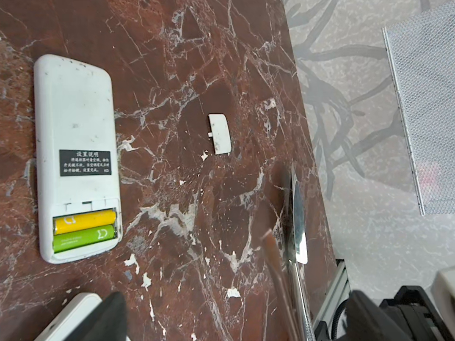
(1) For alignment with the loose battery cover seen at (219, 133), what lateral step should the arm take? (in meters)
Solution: Estimate: 0.017 m to the left.
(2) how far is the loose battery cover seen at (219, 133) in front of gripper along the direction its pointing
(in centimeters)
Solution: About 27.5 cm along the axis.
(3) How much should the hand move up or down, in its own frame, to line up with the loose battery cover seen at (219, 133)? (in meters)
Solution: It's 0.066 m down in the gripper's frame.
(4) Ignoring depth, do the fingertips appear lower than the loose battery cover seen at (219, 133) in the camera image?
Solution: Yes.
